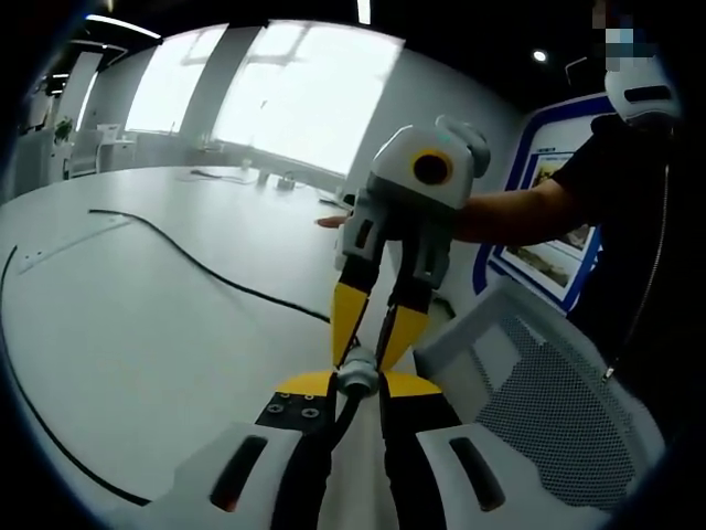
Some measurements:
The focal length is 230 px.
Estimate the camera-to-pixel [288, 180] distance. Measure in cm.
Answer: 125.0 centimetres.
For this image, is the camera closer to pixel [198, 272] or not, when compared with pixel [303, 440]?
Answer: No.
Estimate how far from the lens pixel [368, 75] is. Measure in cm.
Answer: 181.4 centimetres.
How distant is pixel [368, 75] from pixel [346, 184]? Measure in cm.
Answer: 125.1 centimetres.
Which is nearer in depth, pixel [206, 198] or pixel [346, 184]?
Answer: Pixel [206, 198].
